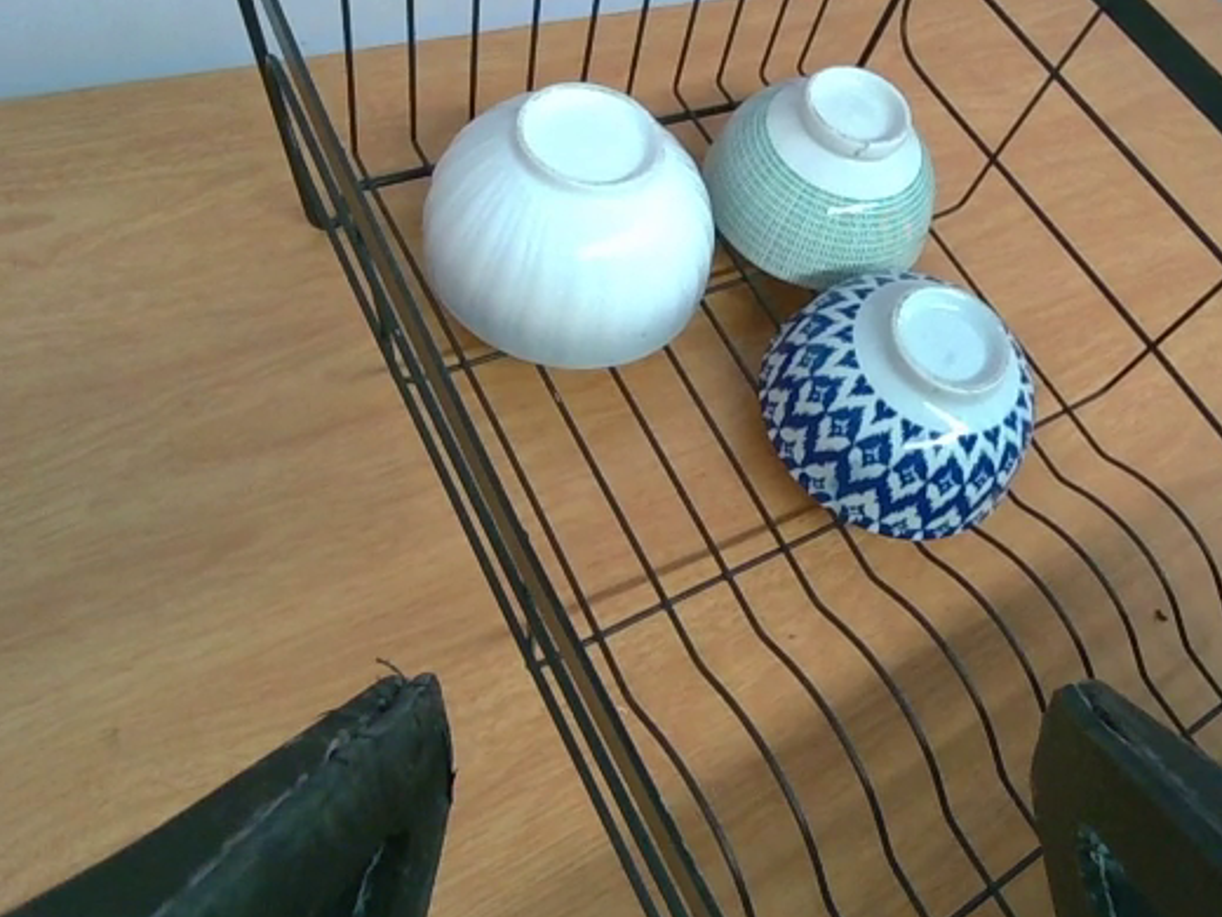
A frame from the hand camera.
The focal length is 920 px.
| gripper opening for the bowl near x=567, y=210 | 0.109 m. |
| the bowl near x=567, y=210 distance to camera | 0.325 m. |
